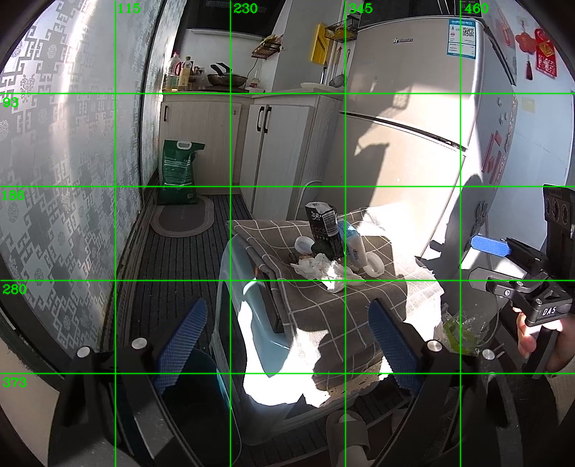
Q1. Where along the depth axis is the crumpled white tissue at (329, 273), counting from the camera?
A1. 25.3 centimeters

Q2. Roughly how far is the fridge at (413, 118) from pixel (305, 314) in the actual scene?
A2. 41.0 centimeters

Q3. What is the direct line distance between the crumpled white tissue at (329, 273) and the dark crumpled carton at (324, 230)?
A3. 5.9 centimeters

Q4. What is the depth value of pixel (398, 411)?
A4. 45.6 centimeters

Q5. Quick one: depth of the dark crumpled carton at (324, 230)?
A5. 28.3 centimeters

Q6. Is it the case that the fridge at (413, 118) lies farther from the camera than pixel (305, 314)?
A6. yep

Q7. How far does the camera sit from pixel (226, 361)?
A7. 42.1 centimeters

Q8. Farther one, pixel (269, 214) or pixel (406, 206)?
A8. pixel (269, 214)

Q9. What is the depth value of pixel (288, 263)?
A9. 28.8 centimeters

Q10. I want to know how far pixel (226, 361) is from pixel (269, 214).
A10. 65.5 centimeters

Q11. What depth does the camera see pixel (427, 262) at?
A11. 39.4 centimeters

